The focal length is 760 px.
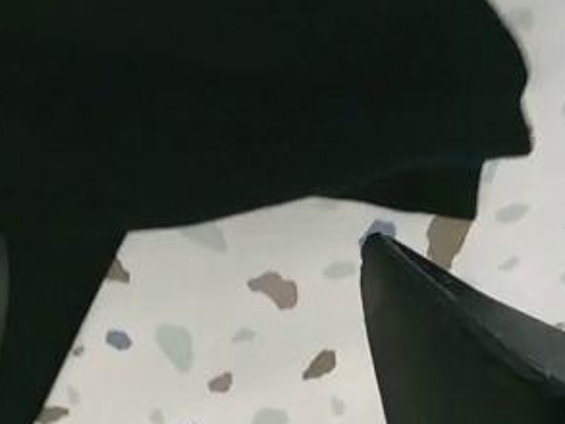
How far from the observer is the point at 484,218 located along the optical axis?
0.284 m

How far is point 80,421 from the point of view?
0.292 meters

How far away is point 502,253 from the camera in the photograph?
11.38 inches

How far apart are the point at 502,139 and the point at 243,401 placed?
136 millimetres

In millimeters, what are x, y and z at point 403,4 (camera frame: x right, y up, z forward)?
(40, 68, 253)

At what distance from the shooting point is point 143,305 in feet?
0.916

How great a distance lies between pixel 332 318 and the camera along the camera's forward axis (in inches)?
11.41

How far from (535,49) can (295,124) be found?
8.5 centimetres

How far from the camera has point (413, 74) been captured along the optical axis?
25.9cm

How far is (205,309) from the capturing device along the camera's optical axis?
0.283 meters

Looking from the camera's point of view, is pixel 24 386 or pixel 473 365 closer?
pixel 473 365

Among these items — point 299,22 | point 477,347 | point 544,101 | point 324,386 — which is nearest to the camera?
point 477,347

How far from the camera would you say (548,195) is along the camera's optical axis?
284 millimetres

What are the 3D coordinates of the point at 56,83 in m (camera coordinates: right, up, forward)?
(-0.076, 0.043, 0.248)

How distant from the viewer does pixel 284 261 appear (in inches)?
11.03

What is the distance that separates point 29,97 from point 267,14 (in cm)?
8.5

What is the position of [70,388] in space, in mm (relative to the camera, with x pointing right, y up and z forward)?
(-81, -67, 287)

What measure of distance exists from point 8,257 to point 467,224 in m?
0.166

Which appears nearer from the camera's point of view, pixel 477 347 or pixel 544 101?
pixel 477 347

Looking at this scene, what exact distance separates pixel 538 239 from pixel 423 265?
0.570ft

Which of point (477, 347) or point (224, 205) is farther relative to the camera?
point (224, 205)

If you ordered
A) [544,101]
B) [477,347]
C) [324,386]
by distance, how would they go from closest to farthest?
[477,347] < [544,101] < [324,386]

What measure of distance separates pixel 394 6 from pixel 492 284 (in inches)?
4.32
